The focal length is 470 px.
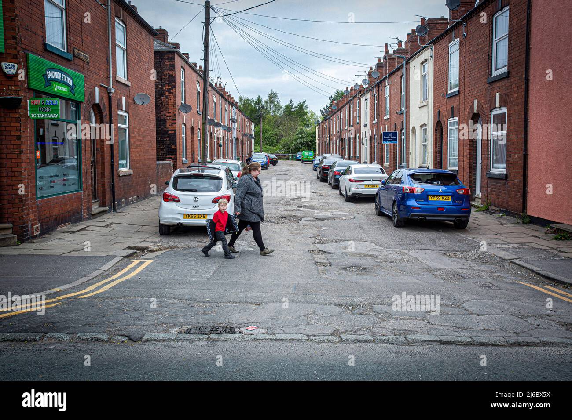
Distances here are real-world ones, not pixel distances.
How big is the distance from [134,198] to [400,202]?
10.4 m

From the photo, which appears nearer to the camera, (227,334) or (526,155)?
(227,334)

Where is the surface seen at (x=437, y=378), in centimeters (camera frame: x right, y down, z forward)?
(124, 139, 389)

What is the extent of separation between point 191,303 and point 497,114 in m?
12.9

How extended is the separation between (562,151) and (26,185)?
1251 cm

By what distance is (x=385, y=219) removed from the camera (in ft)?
48.2

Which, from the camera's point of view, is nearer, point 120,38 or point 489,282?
point 489,282

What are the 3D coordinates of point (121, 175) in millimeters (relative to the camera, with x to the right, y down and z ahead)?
(-5710, -1185, 16453)

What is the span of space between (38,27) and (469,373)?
448 inches

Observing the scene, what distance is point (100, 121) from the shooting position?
49.5 ft

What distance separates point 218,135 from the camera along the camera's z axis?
134ft

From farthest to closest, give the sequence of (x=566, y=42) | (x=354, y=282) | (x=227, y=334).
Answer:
(x=566, y=42) > (x=354, y=282) > (x=227, y=334)

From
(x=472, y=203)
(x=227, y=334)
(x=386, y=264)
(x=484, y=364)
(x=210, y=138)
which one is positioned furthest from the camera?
(x=210, y=138)

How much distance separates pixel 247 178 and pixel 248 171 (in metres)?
0.18

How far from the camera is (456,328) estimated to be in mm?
5207

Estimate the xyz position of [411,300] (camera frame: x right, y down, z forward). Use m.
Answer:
(1.67, 1.20, 6.31)

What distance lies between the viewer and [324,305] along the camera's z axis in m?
6.07

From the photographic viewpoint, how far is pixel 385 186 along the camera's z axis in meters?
14.6

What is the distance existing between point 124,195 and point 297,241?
851 centimetres

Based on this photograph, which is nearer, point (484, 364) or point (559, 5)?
point (484, 364)

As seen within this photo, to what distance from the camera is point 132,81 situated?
17.9 metres

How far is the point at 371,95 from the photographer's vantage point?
37000mm

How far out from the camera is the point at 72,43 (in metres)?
12.6
